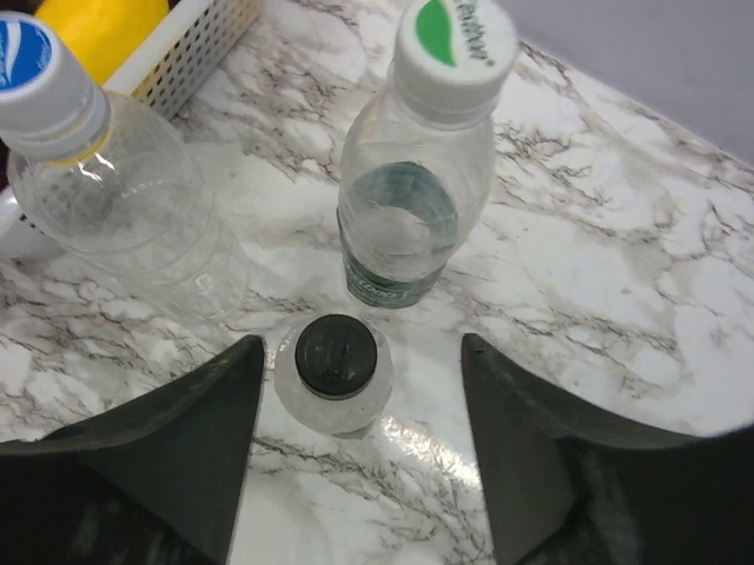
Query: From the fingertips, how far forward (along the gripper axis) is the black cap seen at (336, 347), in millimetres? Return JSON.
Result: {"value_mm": 10}
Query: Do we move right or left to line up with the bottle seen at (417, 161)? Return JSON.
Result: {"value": "right"}
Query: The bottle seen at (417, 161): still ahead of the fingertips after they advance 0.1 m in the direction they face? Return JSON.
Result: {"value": false}
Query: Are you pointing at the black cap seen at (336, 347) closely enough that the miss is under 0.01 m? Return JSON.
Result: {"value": false}
